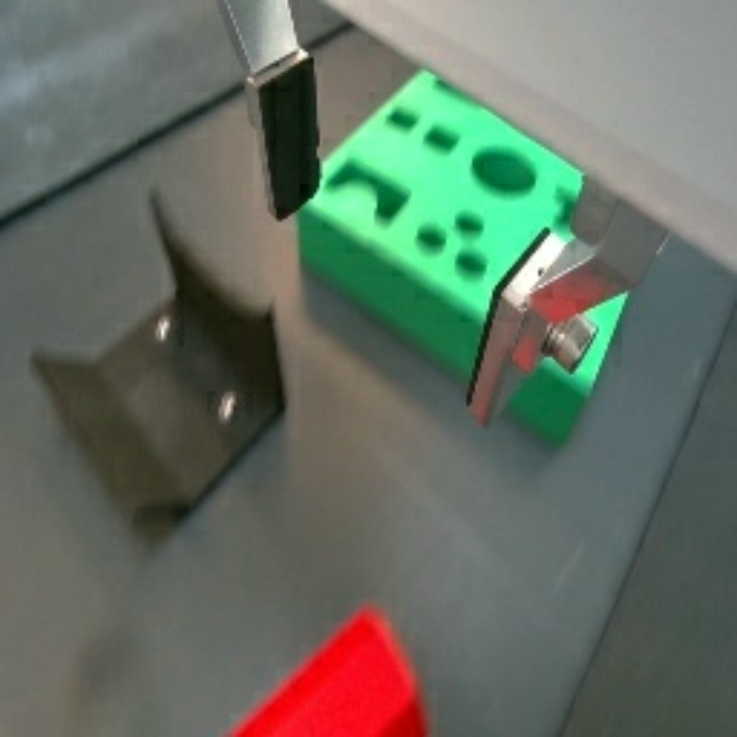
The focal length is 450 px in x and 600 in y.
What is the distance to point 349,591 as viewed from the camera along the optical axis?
251 mm

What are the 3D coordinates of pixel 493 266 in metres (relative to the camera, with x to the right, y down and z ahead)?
(0.091, -0.052, 0.305)

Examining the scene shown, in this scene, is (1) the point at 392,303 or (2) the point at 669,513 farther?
(1) the point at 392,303

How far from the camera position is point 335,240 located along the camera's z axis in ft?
1.106

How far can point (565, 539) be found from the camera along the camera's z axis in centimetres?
26.7

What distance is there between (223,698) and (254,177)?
0.337 metres

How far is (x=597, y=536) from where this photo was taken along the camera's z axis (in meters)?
0.268

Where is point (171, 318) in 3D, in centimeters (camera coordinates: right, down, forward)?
(-14.2, -2.8, 33.5)

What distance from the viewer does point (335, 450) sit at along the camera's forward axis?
293mm

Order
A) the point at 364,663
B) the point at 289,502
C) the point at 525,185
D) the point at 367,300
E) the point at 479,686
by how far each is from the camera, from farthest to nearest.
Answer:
the point at 525,185
the point at 367,300
the point at 289,502
the point at 479,686
the point at 364,663

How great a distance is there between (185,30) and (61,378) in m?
0.339

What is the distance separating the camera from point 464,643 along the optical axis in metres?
0.239

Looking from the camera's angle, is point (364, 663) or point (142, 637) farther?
point (142, 637)

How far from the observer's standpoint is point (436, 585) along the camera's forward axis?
25.4cm

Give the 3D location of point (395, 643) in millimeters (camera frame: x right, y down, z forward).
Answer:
(19, 110, 239)

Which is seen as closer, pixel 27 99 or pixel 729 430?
pixel 729 430

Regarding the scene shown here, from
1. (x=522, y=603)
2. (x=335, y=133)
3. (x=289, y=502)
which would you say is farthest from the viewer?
(x=335, y=133)

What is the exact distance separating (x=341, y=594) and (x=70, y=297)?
0.278 meters

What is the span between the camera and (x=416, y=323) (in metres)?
0.325

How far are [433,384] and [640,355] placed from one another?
0.161 meters

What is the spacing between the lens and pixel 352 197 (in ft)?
1.113

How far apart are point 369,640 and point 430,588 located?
0.065 metres

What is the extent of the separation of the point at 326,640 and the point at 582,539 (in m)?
0.157
